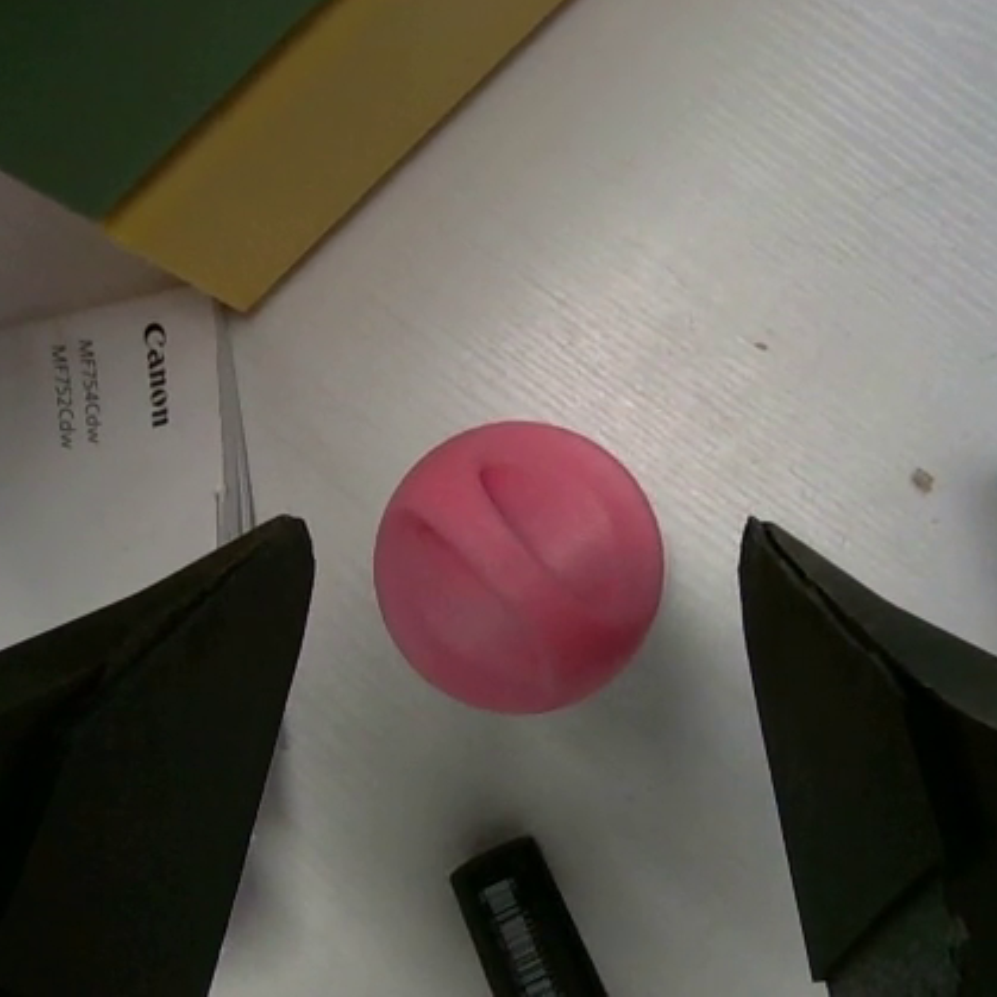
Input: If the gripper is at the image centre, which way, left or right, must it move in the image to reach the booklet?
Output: Left.
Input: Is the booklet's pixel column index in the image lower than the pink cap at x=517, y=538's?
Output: Yes.
